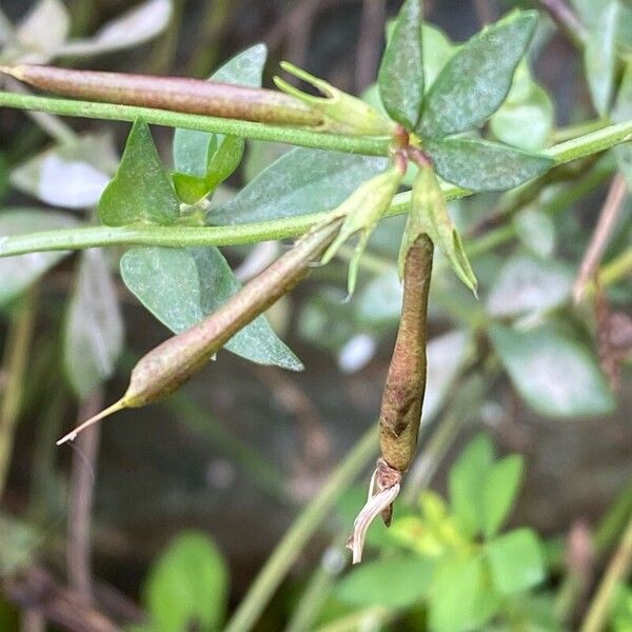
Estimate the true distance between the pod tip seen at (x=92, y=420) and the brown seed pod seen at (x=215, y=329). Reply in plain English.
Straight-line distance, the pod tip seen at (x=92, y=420) to the brown seed pod seen at (x=215, y=329): 11 mm.
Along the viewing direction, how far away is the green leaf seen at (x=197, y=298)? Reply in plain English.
The green leaf seen at (x=197, y=298) has a depth from the camera of 120 mm.
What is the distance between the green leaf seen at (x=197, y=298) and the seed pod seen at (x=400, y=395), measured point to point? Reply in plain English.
The straight-line distance between the green leaf seen at (x=197, y=298) and the seed pod seen at (x=400, y=395) is 21 mm.
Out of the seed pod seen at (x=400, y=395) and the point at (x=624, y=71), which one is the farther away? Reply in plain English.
Depth comparison of the seed pod seen at (x=400, y=395) and the point at (x=624, y=71): the farther is the point at (x=624, y=71).
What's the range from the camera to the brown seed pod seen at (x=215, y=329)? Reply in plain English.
In camera coordinates, the brown seed pod seen at (x=215, y=329) has a depth of 107 mm.
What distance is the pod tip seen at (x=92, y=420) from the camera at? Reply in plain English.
Relative to the camera, the pod tip seen at (x=92, y=420) sits at a depth of 106 mm.
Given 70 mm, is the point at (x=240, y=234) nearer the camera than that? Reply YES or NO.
NO
